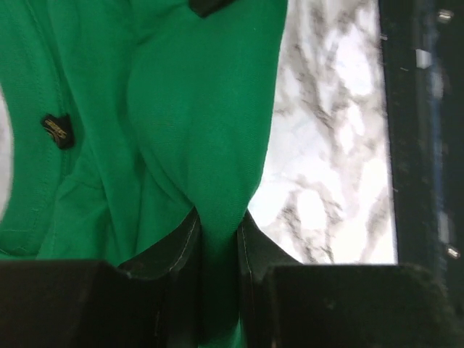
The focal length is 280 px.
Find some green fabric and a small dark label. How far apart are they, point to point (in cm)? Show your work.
Green fabric: pixel (164, 90), depth: about 13.2 cm
Small dark label: pixel (59, 127), depth: about 14.2 cm
Offset across the image: about 5.8 cm
Depth offset = 14.2 - 13.2 = 1.0 cm
Total distance = sqrt(offset across the image^2 + depth offset^2) = sqrt(5.8^2 + 1.0^2) = 5.9 cm
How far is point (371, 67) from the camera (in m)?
0.240
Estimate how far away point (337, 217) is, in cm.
24.1
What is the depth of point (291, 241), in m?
0.225
